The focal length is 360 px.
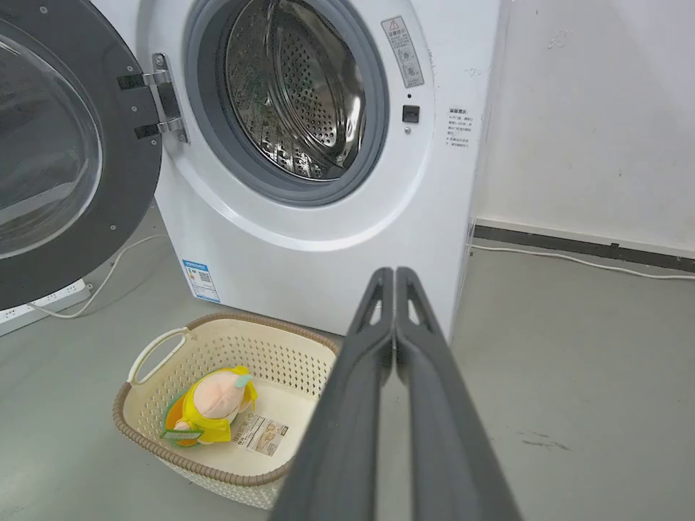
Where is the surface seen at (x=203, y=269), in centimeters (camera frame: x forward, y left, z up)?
(80.9, 31.0, -1.9)

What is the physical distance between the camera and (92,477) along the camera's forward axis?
1.925ft

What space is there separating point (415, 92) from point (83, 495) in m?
0.77

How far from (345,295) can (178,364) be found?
0.30 metres

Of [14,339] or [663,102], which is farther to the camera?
[14,339]

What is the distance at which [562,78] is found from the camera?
774 mm

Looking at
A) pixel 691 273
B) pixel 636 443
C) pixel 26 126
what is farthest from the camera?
pixel 691 273

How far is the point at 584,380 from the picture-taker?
0.65 m

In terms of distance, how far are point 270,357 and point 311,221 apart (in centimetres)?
26.1

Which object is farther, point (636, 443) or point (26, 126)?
point (636, 443)

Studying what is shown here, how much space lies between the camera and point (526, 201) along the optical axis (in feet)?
3.16

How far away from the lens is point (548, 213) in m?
0.95

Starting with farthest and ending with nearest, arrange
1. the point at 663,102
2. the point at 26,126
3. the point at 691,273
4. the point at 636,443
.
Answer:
the point at 691,273, the point at 663,102, the point at 636,443, the point at 26,126

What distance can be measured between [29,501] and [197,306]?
1.484 feet

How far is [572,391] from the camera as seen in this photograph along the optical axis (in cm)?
63.4

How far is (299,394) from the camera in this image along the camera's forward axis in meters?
0.67

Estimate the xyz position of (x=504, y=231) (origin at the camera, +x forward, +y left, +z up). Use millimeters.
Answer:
(1033, -479, 90)

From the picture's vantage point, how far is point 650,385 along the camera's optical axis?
62.2 cm

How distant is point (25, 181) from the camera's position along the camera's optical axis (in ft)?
1.61

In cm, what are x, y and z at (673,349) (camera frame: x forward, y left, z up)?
(68.1, -70.5, -19.4)

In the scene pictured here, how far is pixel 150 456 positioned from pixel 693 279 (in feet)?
4.32

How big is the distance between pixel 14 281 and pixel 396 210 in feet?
1.81

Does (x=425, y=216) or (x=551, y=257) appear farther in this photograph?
(x=551, y=257)
